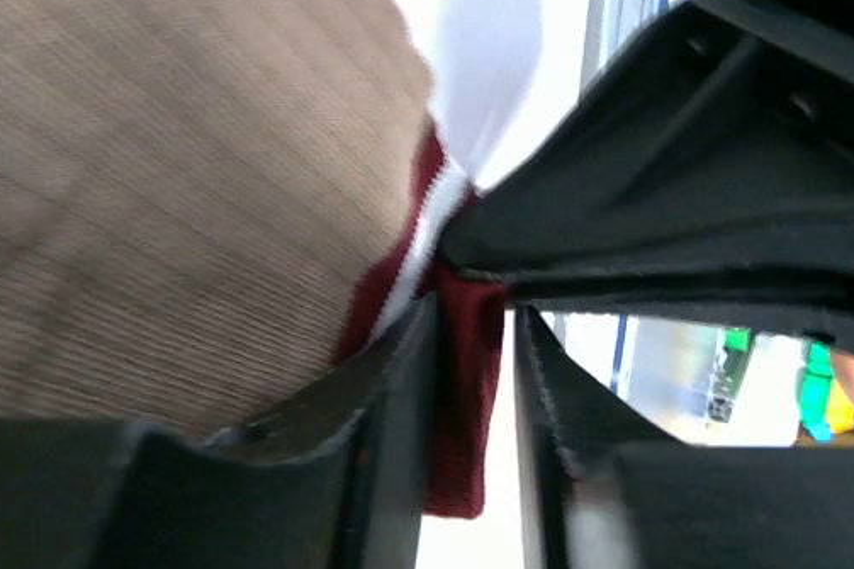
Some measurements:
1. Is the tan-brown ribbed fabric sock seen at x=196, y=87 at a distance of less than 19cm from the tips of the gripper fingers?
Yes
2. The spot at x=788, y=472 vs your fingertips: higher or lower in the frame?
Lower
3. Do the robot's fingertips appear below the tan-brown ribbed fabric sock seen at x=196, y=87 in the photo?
Yes
